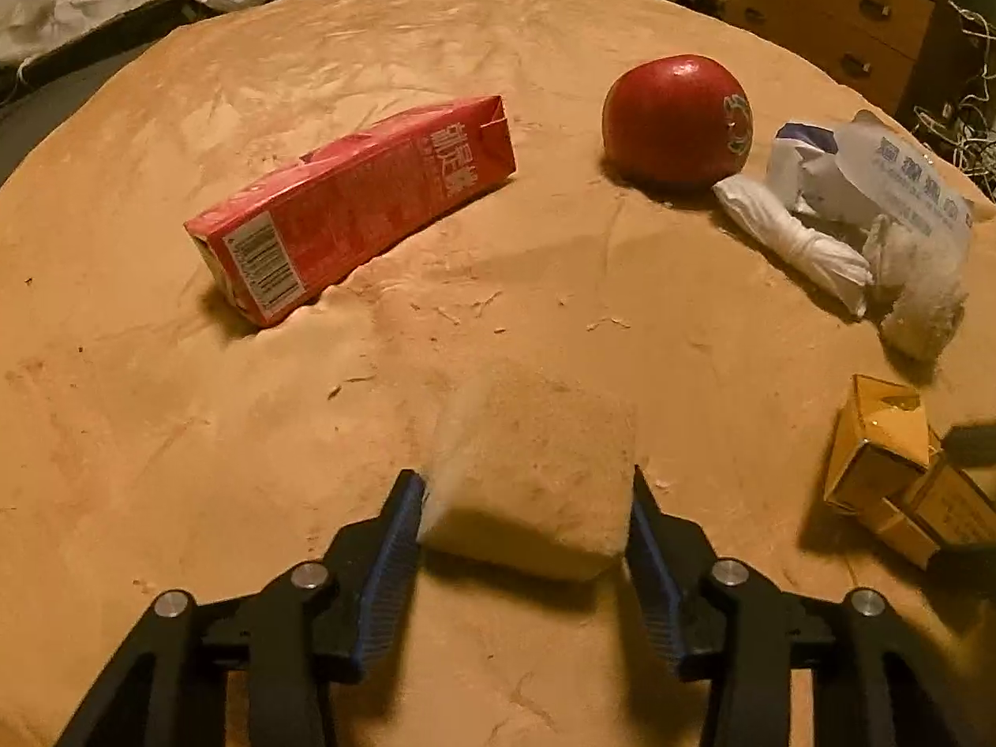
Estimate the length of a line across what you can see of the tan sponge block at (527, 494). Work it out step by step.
Real size ≈ 4.1 cm
Opposite edges: (507, 568), (559, 383)
Size in pixels = sqrt((559 - 507)^2 + (568 - 383)^2) = 192 px
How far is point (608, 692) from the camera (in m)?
0.086
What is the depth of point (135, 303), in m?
0.152
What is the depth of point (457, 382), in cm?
13.6
